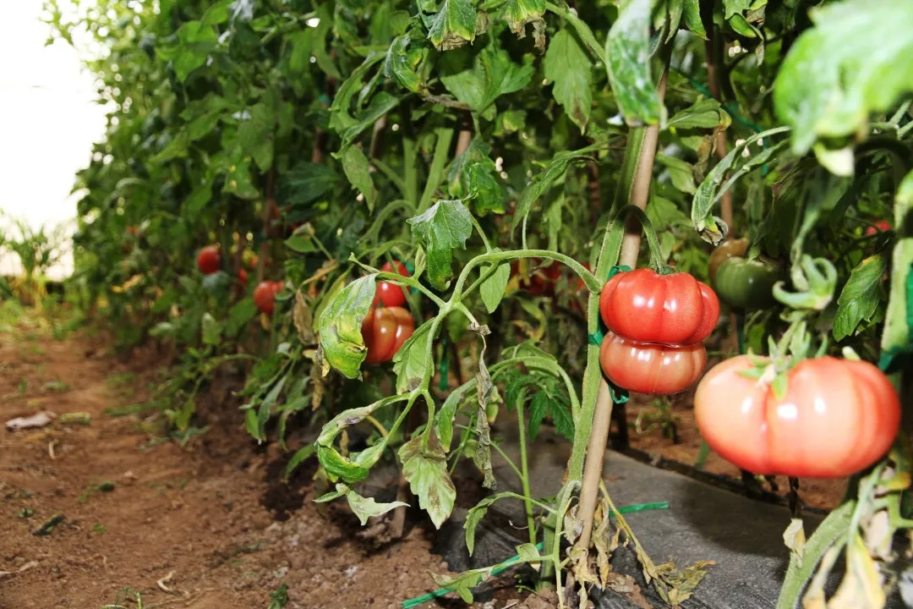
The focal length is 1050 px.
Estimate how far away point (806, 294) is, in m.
0.553
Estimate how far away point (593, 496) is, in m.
0.856
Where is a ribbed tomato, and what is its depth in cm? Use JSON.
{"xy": [800, 421], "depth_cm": 55.9}
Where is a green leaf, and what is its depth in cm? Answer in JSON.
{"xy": [718, 184], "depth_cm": 65.1}
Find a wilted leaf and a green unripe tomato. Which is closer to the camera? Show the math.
Wilted leaf: at (346, 326), depth ≈ 74.3 cm
Green unripe tomato: at (746, 283), depth ≈ 95.9 cm
Depths: 74.3 < 95.9
Closer to the camera: wilted leaf
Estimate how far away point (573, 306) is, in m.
1.429
